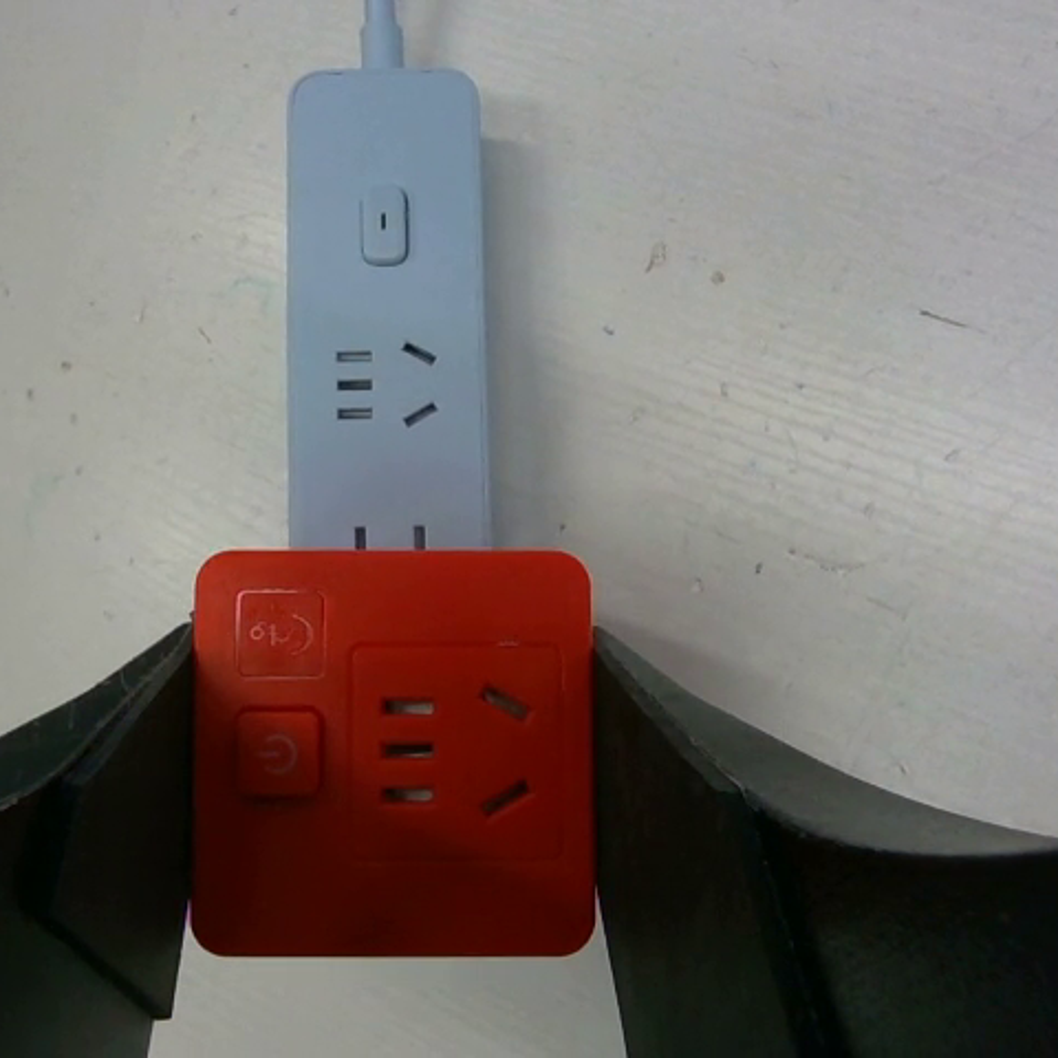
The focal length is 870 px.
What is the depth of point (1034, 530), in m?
0.18
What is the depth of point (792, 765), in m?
0.09
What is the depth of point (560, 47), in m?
0.21
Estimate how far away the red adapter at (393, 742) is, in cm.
12.5
